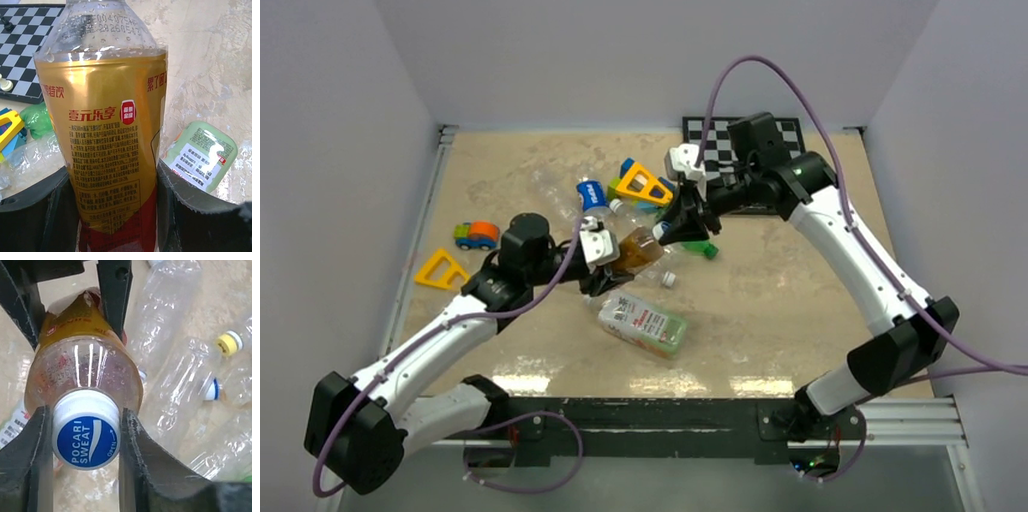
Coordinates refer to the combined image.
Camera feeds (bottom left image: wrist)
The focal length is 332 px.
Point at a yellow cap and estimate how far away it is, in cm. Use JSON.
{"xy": [228, 342], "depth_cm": 43.2}
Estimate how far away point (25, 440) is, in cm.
10.5
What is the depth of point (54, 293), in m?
0.500
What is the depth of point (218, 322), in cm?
48.9
